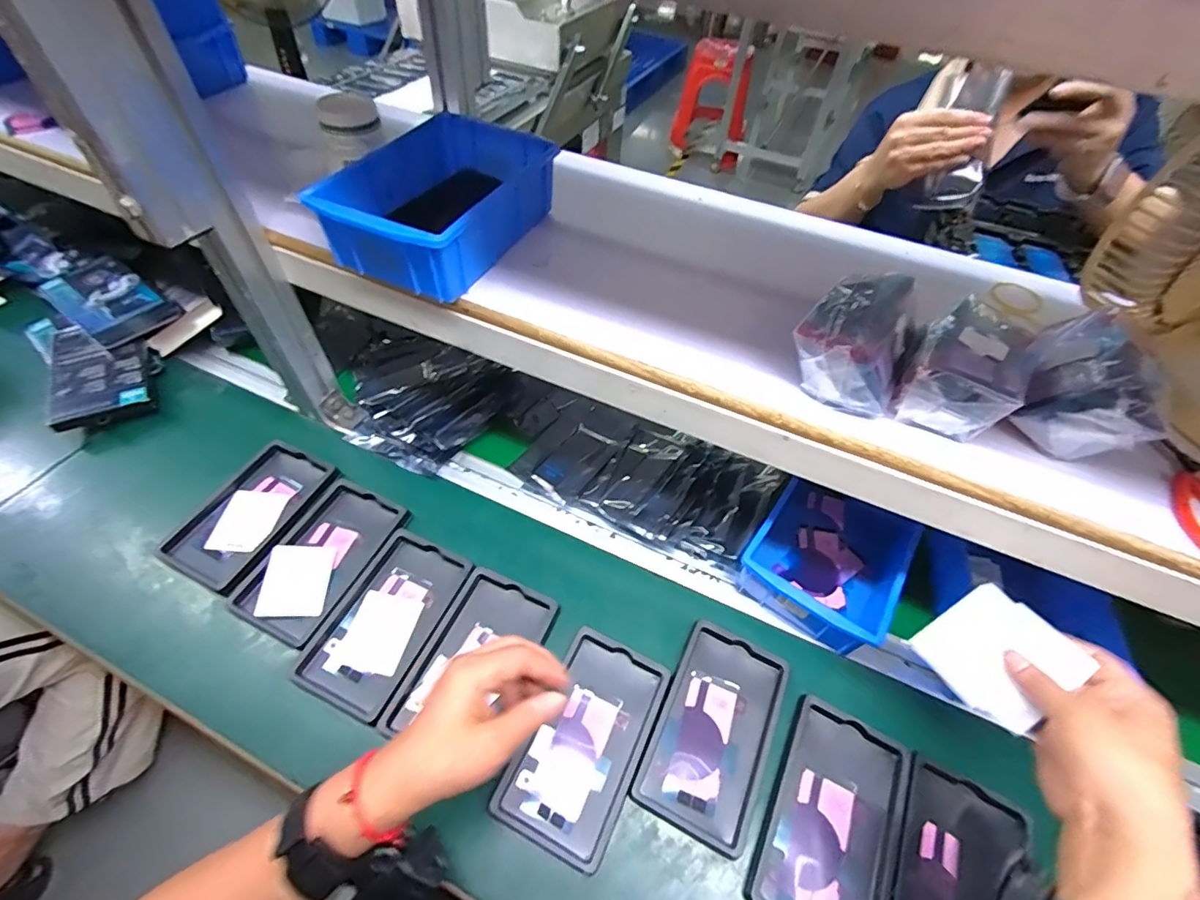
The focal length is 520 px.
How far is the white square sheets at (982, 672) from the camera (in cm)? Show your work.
Opposite edges: (936, 617), (1041, 721)
Physical size ≈ 10.5 cm
Size in the image = sqrt((1041 - 936)^2 + (721 - 617)^2) = 148 px
Depth = focal length * physical size / size in the image = 520 * 10.5 / 148 = 36.9 cm
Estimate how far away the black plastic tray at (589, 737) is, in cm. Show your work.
Opposite edges: (634, 653), (538, 845)
Physical size ≈ 18.1 cm
Size in the image = sqrt((634 - 538)^2 + (845 - 653)^2) = 215 px
Depth = focal length * physical size / size in the image = 520 * 18.1 / 215 = 43.8 cm
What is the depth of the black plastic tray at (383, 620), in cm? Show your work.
Opposite edges: (433, 544), (330, 703)
Physical size ≈ 17.9 cm
Size in the image = sqrt((433 - 330)^2 + (703 - 544)^2) = 189 px
Depth = focal length * physical size / size in the image = 520 * 17.9 / 189 = 49.2 cm
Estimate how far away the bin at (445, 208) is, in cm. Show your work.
Opposite edges: (341, 267), (555, 143)
Physical size ≈ 22.0 cm
Size in the image = sqrt((555 - 341)^2 + (267 - 143)^2) = 247 px
Depth = focal length * physical size / size in the image = 520 * 22.0 / 247 = 46.3 cm
